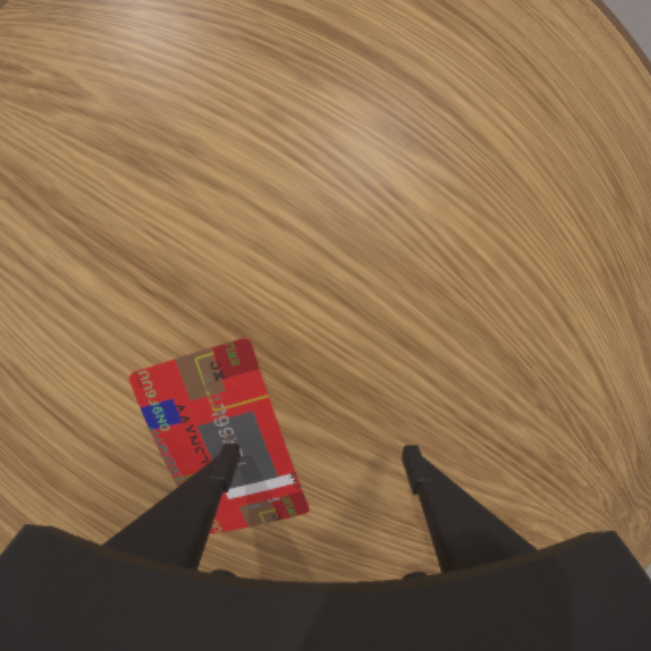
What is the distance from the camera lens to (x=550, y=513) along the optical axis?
6.42 inches

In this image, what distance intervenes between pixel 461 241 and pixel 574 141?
0.12 meters

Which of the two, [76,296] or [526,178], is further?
[526,178]

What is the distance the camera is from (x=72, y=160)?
94 mm

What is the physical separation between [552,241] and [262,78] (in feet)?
0.52

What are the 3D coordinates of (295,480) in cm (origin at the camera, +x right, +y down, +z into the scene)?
(-1.3, 6.7, 12.5)

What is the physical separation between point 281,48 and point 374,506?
0.22 m

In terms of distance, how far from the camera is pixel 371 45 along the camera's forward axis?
0.354ft

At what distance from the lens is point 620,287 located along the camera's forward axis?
0.15m

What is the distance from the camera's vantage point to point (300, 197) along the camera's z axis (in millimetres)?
113

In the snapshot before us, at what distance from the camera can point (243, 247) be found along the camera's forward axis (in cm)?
11.2

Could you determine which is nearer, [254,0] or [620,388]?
[254,0]

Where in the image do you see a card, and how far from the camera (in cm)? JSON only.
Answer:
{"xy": [217, 414], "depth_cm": 11.7}

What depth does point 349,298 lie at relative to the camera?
12.0 cm

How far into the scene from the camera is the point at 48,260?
0.10 meters

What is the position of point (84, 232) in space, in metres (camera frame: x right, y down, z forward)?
(-0.098, -0.040, 0.100)

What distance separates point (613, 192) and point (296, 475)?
0.866ft
